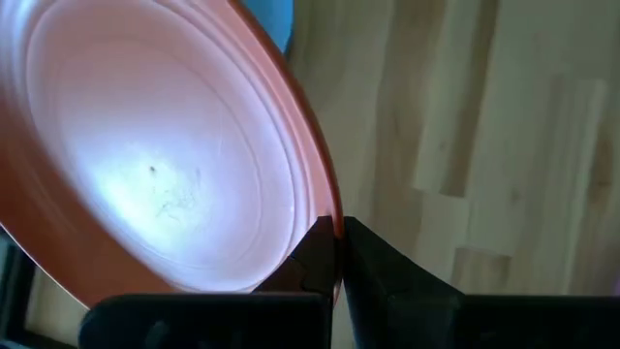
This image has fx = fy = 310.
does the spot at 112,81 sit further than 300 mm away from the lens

No

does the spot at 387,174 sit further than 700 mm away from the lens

No

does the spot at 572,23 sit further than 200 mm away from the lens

Yes

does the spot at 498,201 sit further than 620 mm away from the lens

No

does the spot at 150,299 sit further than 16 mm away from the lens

Yes

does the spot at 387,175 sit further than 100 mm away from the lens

Yes

